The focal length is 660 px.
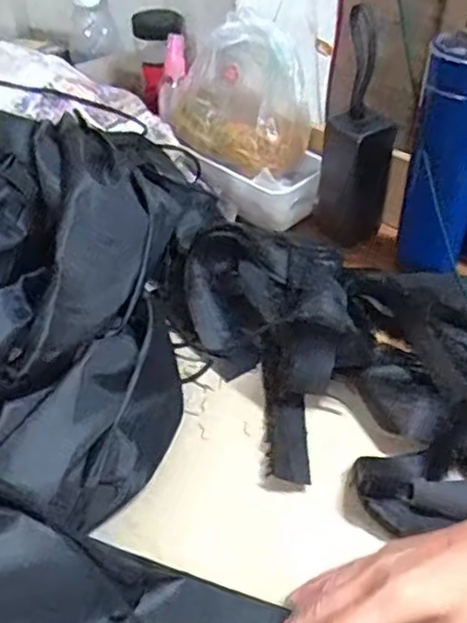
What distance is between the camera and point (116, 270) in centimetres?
47.1

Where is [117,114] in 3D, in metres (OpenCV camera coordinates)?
(-0.114, -0.195, 0.661)

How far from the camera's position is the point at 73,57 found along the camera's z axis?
0.808 metres

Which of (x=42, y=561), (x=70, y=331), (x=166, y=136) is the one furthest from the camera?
(x=166, y=136)

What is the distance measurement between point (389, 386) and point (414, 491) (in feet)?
0.271

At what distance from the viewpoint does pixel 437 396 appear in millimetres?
485

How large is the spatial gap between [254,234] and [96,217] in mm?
192

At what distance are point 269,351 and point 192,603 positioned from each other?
222mm

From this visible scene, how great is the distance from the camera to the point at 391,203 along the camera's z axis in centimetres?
67.5

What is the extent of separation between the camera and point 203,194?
2.019 feet

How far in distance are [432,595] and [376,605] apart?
0.029m

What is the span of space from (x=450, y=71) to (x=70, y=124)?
0.938ft

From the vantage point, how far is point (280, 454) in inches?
19.18

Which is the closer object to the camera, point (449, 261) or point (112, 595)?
point (112, 595)

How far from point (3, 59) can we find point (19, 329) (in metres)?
0.352

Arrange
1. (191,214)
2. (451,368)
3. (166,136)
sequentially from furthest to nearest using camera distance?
1. (166,136)
2. (191,214)
3. (451,368)

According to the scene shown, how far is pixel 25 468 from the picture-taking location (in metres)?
0.409

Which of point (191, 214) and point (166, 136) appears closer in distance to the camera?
point (191, 214)

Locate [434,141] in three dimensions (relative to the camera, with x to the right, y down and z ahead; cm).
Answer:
(17.0, -14.4, 54.4)

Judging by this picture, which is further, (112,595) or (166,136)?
(166,136)

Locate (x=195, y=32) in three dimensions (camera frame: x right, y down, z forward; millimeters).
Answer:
(-40, -296, 704)

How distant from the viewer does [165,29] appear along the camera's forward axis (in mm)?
699

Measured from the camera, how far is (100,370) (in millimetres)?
463
